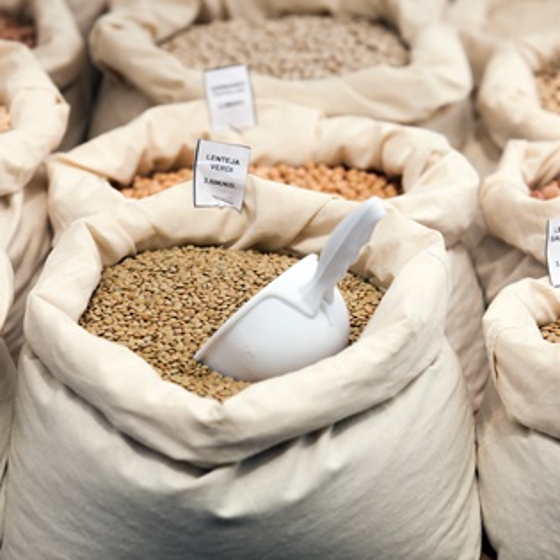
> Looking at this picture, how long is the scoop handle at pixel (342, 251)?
about 0.11 metres
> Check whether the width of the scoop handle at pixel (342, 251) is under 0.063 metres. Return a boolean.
true
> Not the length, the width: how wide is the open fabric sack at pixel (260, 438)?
about 0.38 metres
